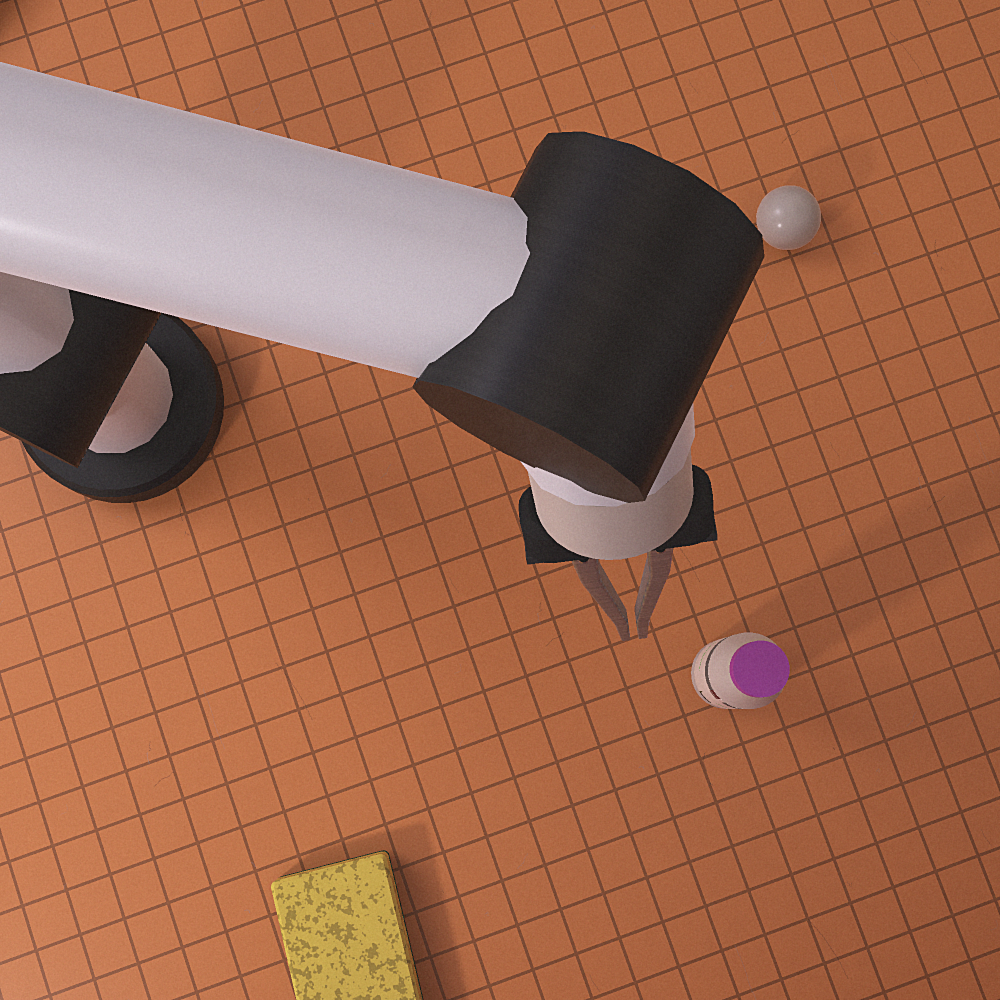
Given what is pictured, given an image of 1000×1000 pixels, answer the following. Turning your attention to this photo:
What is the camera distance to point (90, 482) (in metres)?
0.919

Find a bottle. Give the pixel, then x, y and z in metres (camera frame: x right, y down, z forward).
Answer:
(740, 671), at (0.127, 0.091, 0.815)

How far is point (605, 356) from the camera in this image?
1.700ft

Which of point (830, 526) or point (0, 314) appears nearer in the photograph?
point (0, 314)

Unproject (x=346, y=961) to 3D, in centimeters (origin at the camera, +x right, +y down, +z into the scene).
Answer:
(-8.9, 26.7, 89.0)

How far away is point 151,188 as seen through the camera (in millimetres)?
517

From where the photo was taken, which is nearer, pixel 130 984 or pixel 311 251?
pixel 311 251

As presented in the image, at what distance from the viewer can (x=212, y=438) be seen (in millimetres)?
943

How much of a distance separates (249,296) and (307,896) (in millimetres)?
473

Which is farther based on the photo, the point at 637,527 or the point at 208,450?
the point at 208,450

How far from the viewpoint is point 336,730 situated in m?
0.935

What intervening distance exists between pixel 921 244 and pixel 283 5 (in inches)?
17.25

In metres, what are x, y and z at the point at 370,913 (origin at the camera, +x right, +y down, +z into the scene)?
(-0.075, 0.240, 0.894)

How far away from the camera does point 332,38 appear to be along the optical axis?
0.994m

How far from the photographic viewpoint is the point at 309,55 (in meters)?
0.992

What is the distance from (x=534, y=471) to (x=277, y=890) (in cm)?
40.0

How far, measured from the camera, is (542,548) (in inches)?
26.23

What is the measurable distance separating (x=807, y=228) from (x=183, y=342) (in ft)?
1.270
